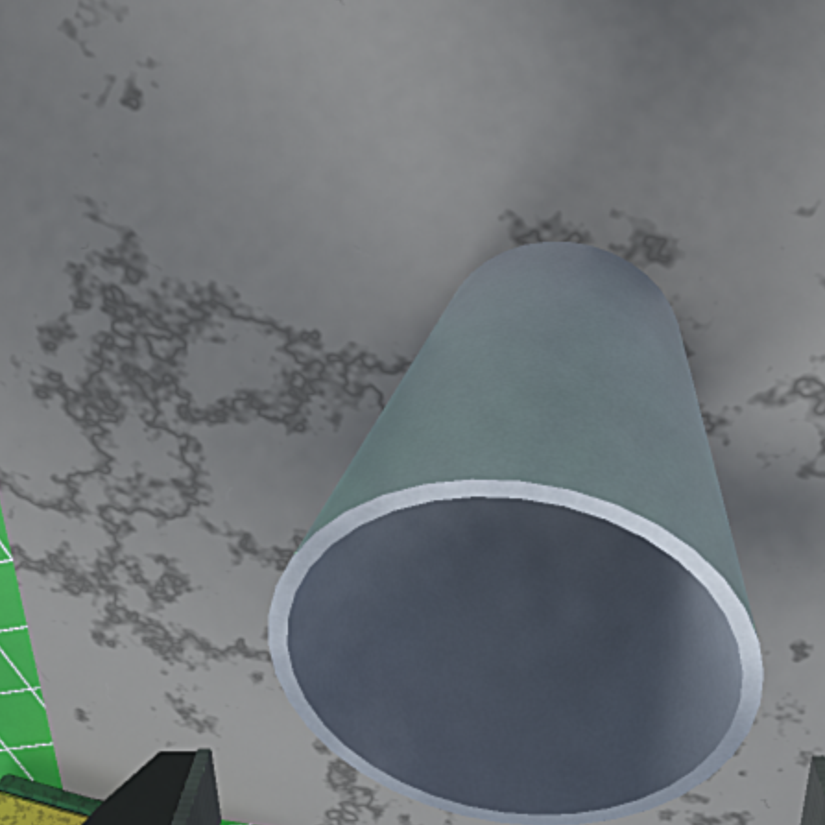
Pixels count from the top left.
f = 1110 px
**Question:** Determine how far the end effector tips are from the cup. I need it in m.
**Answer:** 0.070 metres

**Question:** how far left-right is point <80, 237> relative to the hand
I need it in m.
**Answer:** left by 0.097 metres

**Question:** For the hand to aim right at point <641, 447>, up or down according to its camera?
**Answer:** up

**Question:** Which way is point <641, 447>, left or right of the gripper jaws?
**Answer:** right

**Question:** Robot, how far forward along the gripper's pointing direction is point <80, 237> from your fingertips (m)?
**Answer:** 0.120 metres

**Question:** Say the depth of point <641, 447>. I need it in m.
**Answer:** 0.168 metres

